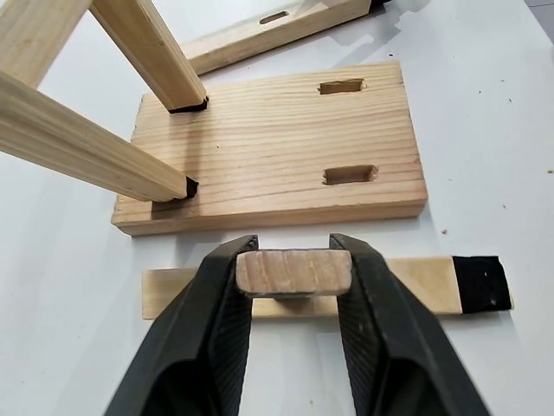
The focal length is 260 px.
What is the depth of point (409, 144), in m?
0.184
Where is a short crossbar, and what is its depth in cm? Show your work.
Position in the image: (294, 271)
Opposite edges: (235, 274), (350, 272)
Span in pixels = √((350 − 235)² + (274 − 272)²) = 115 px
Physical span ≈ 3.2 cm
Depth = focal length × physical span / span in pixels = 260 × 3.2 / 115 = 7.2 cm
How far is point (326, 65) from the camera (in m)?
0.258
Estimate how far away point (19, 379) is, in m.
0.182
